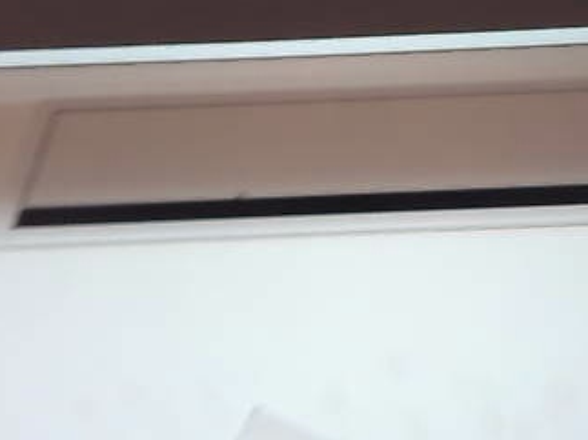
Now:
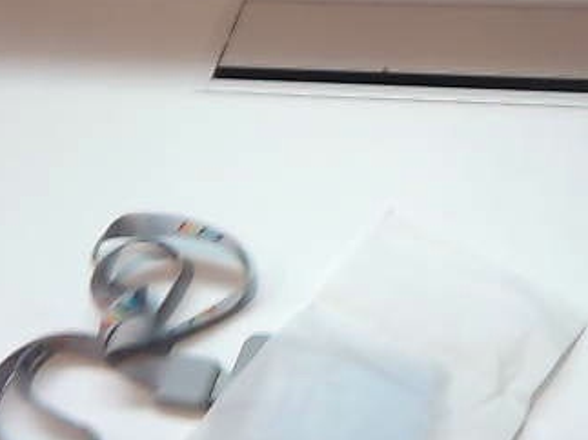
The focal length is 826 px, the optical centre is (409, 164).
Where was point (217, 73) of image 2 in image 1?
[22, 219]
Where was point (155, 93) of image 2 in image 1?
out of view
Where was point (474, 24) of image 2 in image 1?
[348, 124]
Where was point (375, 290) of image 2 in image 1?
out of view
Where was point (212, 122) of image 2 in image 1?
[14, 294]
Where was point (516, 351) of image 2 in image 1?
out of view
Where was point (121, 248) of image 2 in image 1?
out of view
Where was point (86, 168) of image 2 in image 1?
out of view
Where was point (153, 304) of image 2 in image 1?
out of view
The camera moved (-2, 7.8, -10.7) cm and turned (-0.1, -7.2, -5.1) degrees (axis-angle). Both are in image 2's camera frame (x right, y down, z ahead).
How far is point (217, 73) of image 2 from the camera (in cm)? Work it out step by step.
In image 1: (22, 219)
Lens distortion: small
With the camera's turn undone = (22, 219) rotated by (0.1, 7.2, 5.1) degrees = (139, 186)
Parallax in y = 186 - 73 = 113 px
Pixels from centre = 186 - 164 = 22 px
Depth = (focal length · move down - pixels from centre · move ahead) / parallax = (826 · 7.8 - 22 · (-10.7)) / 113 = (6442.8 - (-235.4)) / 113 = 6678.2 / 113 = 59.1 cm
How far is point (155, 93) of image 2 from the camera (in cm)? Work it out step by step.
In image 1: out of view, so can't triangulate
Depth by eye ≈ 57.5 cm
